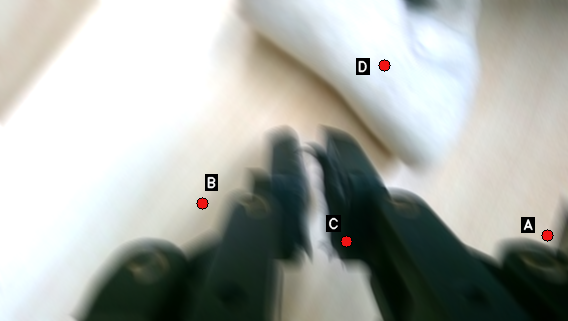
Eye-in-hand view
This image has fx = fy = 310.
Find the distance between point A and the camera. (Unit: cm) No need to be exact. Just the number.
13
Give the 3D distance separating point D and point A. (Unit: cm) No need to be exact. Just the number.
11
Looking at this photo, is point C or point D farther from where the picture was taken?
point D
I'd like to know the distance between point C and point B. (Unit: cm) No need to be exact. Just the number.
5
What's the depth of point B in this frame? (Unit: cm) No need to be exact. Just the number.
11
